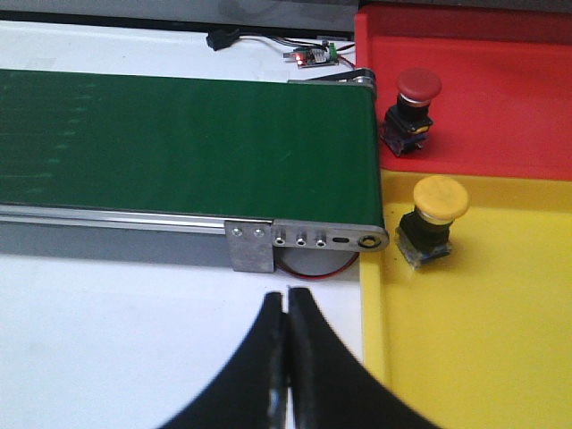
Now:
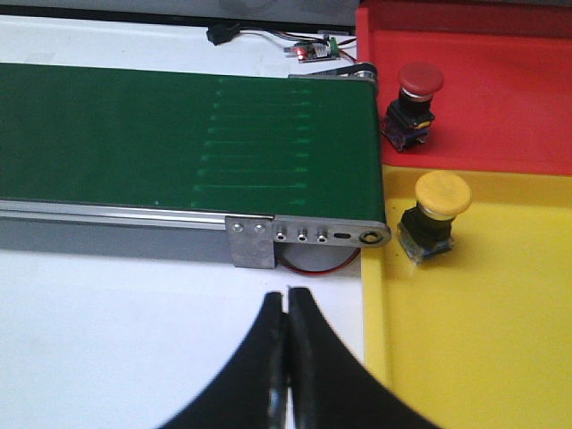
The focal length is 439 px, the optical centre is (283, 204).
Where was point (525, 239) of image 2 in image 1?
[523, 243]
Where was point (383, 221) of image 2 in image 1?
[382, 225]
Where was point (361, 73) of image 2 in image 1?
[359, 79]
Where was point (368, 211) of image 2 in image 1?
[367, 215]
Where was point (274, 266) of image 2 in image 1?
[274, 271]
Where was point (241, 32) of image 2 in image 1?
[241, 38]
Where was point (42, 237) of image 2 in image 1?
[42, 241]
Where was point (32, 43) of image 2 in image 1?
[33, 48]
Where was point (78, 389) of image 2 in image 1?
[77, 393]
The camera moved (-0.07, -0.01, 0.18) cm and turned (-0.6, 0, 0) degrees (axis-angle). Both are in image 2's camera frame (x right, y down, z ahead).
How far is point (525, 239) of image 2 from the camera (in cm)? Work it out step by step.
In image 1: (523, 243)
Lens distortion: small
Without the rotation = (523, 243) rotated by (0.6, 0, 0) degrees = (523, 238)
Parallax in x = 523 − 525 = -2 px, too small to triangulate
Depth ≈ 37.1 cm
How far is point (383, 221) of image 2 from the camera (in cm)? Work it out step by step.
In image 1: (382, 225)
Lens distortion: small
Without the rotation = (382, 225) rotated by (0.6, 0, 0) degrees = (382, 220)
Parallax in x = 382 − 383 = -1 px, too small to triangulate
Depth ≈ 30.2 cm
